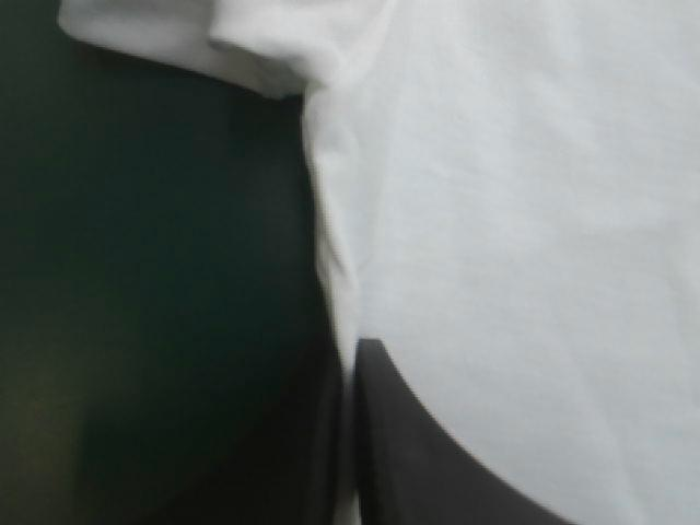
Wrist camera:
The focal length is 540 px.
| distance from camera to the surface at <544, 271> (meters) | 0.135 |
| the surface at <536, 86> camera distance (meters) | 0.140 |
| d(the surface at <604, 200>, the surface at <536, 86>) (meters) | 0.034 |
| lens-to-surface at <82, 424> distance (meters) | 0.120 |
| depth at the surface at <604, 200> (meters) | 0.139 |
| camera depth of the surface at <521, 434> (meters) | 0.130 |
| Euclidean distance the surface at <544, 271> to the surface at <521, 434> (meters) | 0.040 |
